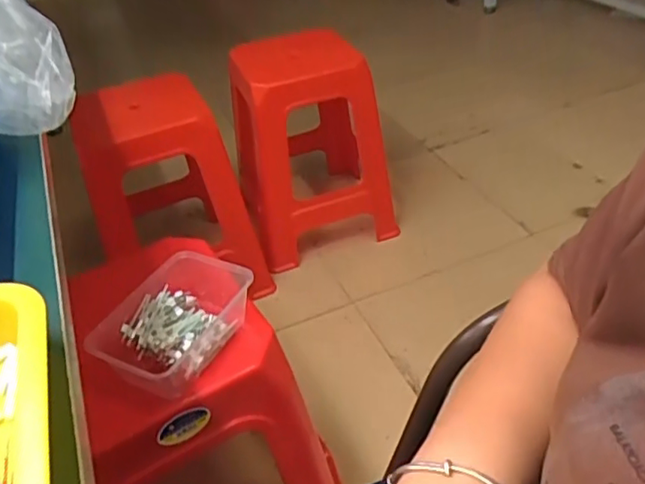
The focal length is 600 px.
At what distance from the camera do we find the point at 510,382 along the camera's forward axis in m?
0.346

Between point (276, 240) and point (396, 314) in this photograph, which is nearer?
point (396, 314)

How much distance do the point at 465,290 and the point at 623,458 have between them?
1.149 metres

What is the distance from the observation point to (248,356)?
667mm

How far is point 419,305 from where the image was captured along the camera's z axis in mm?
1335

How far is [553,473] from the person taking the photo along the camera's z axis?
268 millimetres

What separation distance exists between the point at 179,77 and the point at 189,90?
0.102 feet

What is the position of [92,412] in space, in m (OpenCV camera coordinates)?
(-0.244, 0.180, 0.635)

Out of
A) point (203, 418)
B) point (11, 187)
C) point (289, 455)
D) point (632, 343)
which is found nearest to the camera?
point (632, 343)

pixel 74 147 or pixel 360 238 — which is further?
pixel 360 238

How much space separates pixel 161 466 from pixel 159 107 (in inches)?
29.02

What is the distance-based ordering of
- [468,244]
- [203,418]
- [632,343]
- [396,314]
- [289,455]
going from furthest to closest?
[468,244] > [396,314] > [289,455] > [203,418] > [632,343]

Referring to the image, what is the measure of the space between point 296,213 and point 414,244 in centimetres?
30.5

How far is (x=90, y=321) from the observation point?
0.790 metres

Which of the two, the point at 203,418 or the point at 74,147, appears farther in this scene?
the point at 74,147

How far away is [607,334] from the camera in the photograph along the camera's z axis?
0.906 ft

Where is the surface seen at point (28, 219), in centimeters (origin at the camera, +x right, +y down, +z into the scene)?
(-23.2, -1.8, 47.3)

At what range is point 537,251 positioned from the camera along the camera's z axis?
1.403 m

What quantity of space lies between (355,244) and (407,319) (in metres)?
0.249

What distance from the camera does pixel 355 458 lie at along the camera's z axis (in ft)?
3.469

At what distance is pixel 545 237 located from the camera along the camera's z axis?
1.419 metres

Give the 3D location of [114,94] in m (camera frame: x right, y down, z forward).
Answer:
(-0.406, -0.288, 1.170)

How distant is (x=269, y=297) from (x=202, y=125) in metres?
0.427
